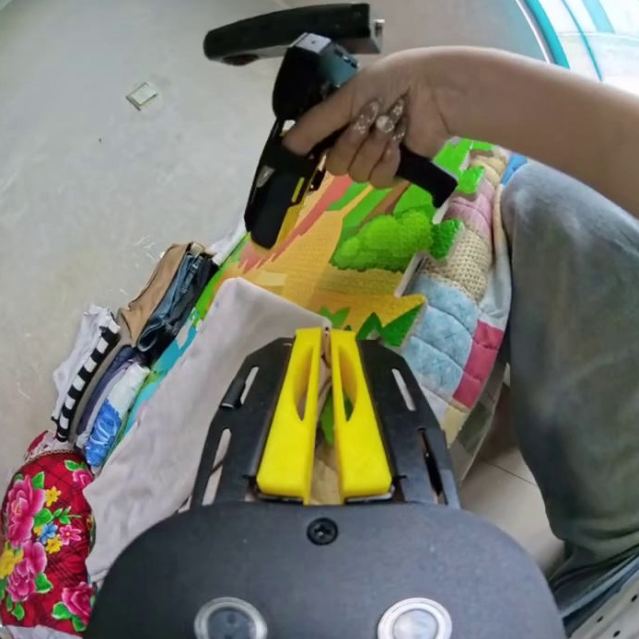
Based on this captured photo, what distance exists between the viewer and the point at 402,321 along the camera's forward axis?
0.610 feet

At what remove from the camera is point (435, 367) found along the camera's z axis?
190 millimetres

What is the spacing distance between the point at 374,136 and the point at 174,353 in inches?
25.08

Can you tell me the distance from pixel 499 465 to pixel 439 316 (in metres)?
0.630

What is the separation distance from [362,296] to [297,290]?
0.345ft

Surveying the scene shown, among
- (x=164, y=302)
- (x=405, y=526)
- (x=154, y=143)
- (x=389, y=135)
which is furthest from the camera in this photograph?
(x=154, y=143)

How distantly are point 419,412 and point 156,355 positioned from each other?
31.51 inches

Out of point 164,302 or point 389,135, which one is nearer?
point 389,135

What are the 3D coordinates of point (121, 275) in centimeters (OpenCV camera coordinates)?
(-78.7, -17.6, 85.1)

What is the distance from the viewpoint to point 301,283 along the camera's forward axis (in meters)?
0.314

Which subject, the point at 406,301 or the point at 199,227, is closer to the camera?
the point at 406,301

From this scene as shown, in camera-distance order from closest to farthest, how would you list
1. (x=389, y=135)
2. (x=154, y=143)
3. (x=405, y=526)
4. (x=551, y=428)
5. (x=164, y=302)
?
(x=405, y=526) → (x=389, y=135) → (x=551, y=428) → (x=164, y=302) → (x=154, y=143)

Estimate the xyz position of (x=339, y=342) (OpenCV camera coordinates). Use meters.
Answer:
(0.009, 0.010, 0.112)

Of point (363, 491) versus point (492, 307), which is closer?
point (363, 491)

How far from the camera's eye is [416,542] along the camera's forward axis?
4.0 cm

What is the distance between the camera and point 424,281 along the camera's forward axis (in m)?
0.203

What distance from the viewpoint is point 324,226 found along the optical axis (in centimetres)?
35.9

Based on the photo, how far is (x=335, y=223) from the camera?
1.109 ft

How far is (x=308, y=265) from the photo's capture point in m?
0.324

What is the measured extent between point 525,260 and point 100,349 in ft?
3.101

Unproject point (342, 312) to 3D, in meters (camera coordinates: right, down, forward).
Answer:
(0.020, -0.006, 0.235)

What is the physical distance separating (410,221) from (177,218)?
101.9 cm

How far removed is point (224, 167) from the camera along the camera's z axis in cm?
98.3
